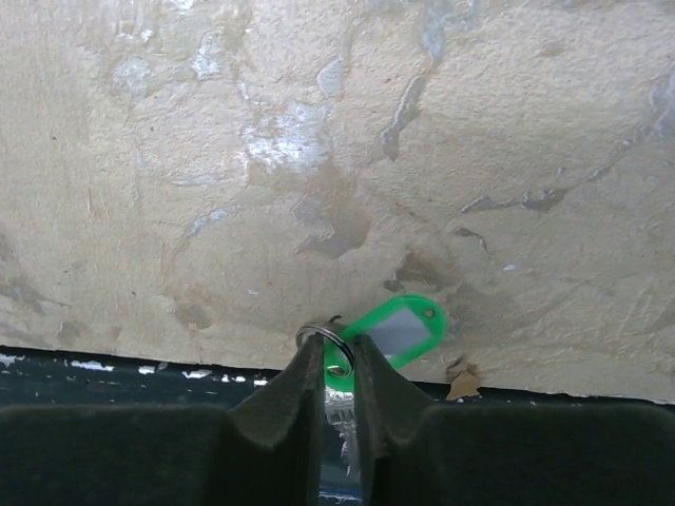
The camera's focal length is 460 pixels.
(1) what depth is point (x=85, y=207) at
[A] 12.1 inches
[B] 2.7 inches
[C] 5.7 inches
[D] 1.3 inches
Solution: [C] 5.7 inches
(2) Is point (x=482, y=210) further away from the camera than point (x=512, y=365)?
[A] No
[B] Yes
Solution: [A] No
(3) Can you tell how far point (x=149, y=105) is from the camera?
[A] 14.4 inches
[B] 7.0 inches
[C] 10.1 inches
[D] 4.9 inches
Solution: [D] 4.9 inches
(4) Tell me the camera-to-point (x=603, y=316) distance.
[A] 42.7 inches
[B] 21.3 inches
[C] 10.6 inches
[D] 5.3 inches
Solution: [D] 5.3 inches
